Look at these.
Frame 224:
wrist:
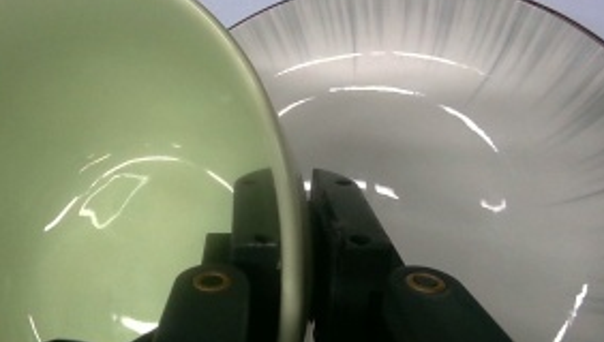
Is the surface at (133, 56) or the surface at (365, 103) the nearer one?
the surface at (133, 56)
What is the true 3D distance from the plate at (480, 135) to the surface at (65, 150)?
14.8 cm
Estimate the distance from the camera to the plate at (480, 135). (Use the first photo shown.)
16.3 cm
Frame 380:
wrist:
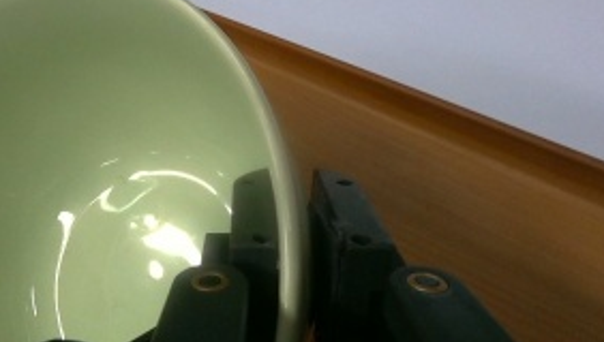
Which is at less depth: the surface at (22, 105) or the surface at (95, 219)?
the surface at (22, 105)
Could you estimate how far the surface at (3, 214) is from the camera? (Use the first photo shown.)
16.2 cm
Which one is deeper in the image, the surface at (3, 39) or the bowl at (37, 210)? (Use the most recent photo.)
the bowl at (37, 210)
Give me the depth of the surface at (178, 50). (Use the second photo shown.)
10.7 cm
